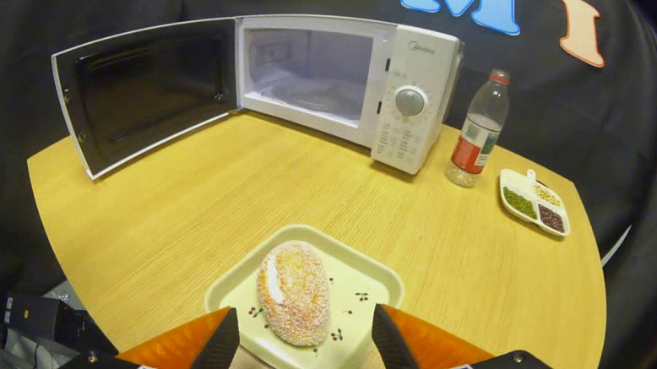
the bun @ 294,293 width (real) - 5.7 cm
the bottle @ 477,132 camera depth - 33.8 cm
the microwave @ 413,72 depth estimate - 28.6 cm
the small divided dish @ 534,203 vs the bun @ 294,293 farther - the small divided dish
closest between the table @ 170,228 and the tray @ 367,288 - the tray
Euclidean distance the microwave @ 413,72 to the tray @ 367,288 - 29.3 cm
